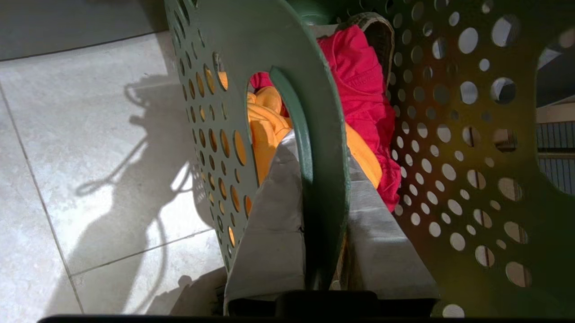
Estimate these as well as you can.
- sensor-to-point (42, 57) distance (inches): 19
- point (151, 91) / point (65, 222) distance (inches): 12
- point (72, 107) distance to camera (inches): 21
